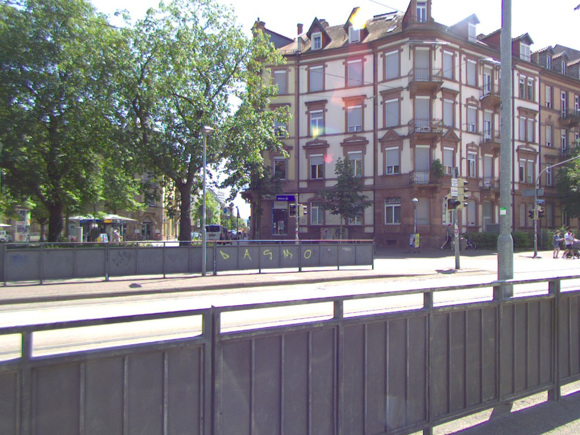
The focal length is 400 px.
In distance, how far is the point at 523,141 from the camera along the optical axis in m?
35.0

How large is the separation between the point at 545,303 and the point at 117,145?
15.4 metres

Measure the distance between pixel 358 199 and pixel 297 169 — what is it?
5911 mm

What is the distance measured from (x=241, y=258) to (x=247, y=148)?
686 centimetres

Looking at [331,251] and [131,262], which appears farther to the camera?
[331,251]

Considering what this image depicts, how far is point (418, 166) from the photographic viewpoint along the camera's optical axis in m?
30.0

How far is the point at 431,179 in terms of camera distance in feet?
96.8

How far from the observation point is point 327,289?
965 centimetres

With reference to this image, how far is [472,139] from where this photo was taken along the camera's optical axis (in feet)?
106

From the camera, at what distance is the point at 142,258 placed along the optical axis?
11.0m

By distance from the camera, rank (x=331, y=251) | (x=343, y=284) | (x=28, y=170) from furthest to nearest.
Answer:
(x=28, y=170)
(x=331, y=251)
(x=343, y=284)

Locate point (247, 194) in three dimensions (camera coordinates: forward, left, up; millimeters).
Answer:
(36055, 3797, 1978)

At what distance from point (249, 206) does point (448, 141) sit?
17.5 m

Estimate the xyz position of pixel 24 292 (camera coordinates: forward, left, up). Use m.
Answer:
(8.20, 5.31, -1.45)

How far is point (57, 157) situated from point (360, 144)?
21.5m

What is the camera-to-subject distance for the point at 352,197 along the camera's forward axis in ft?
92.0

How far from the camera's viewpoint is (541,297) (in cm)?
824

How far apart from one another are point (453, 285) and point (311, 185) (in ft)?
79.4

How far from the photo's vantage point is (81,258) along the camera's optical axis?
1028 cm

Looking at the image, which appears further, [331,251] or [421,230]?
[421,230]

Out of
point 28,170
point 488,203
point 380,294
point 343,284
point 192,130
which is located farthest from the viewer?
point 488,203

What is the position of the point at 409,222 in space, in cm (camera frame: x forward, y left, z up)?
(2969, -899, -38)
